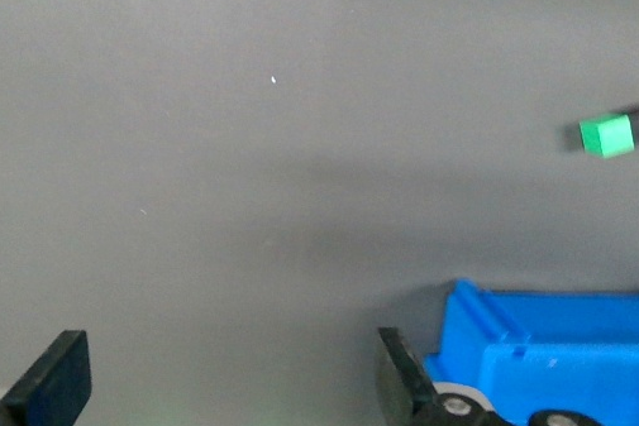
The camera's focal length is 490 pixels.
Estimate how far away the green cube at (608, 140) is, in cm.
56.4
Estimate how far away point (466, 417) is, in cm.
10.0
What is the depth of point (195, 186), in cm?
59.6
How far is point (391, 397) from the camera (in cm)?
13.1
